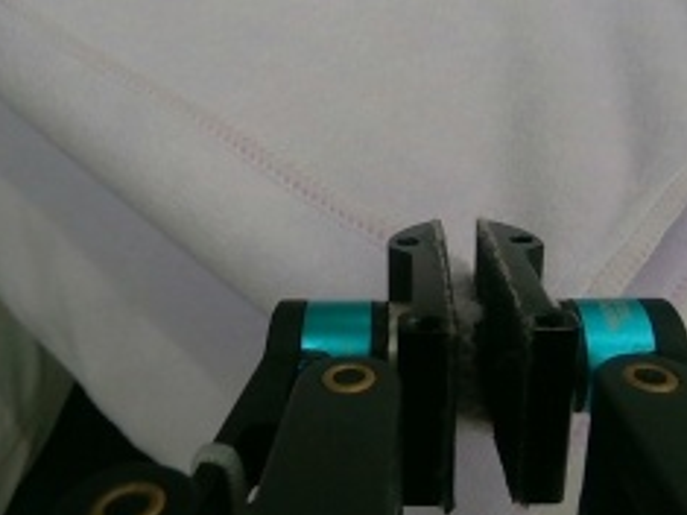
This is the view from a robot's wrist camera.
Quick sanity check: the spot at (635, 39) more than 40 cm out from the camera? nope
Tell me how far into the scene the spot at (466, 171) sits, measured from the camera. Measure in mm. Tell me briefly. Along the camera's viewing axis, the spot at (466, 171) is 169 mm out.
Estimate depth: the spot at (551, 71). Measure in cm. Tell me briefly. From where the picture was taken, the spot at (551, 71) is about 19.3 cm away.
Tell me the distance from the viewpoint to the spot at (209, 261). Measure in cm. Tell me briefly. In camera coordinates, the spot at (209, 261) has a depth of 15.4 cm.
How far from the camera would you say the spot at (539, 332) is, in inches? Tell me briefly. The spot at (539, 332) lies at roughly 2.9 in from the camera.
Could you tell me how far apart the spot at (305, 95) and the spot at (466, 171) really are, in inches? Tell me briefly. The straight-line distance between the spot at (305, 95) and the spot at (466, 171) is 2.2 in.
